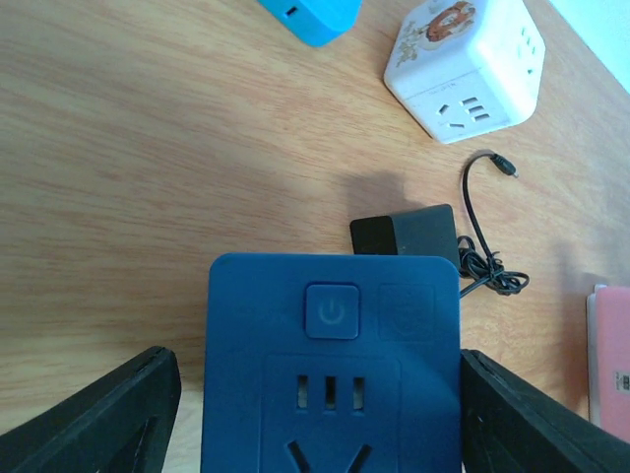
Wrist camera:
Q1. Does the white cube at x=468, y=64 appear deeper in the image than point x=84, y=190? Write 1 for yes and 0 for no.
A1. 1

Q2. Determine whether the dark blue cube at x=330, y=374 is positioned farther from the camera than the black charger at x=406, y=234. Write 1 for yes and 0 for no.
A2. 0

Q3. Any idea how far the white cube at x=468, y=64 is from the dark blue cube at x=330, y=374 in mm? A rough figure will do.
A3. about 153 mm

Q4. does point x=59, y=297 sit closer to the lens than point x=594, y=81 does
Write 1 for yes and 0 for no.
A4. 1

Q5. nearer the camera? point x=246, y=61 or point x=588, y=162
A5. point x=246, y=61

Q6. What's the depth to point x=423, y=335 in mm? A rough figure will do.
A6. about 82 mm

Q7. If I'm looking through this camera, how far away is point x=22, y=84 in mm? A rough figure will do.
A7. about 106 mm

